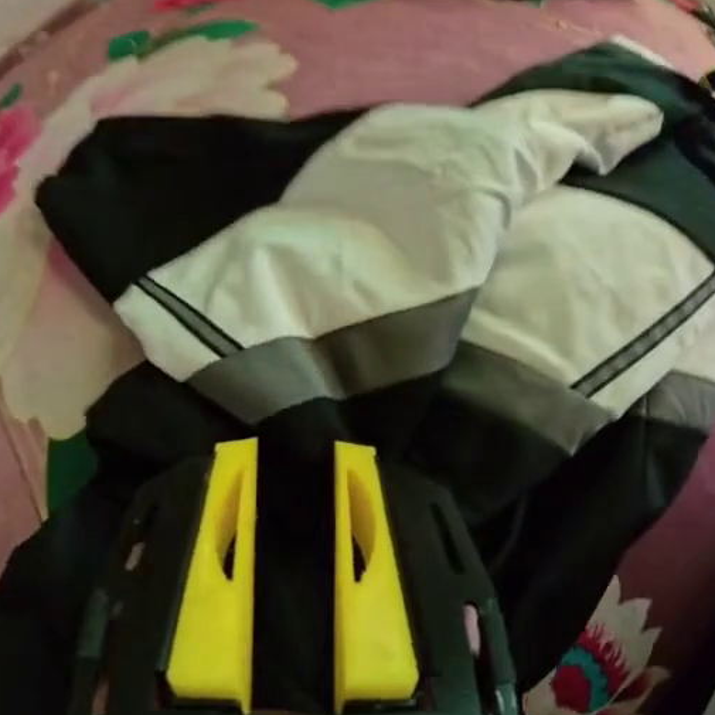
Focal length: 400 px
### Could you figure out which of the spot at [598, 172] and the spot at [441, 394] is farther away?
The spot at [598, 172], I'd say.

### Work out how far the spot at [506, 333] is from the camera's viewpoint.
I'd estimate 0.212m.

### Compare the depth of the spot at [58, 463] and the spot at [625, 315]; which is closer to the camera?
The spot at [625, 315] is the nearer one.

### Estimate how far the spot at [625, 315] lies from the spot at [441, 394] in the physical scene.
It's about 0.122m.

### What's the depth of the spot at [575, 281] in this frame?
Somewhere near 0.214m.

### Depth of the spot at [483, 322] from the viewer?
It's roughly 0.216m from the lens.

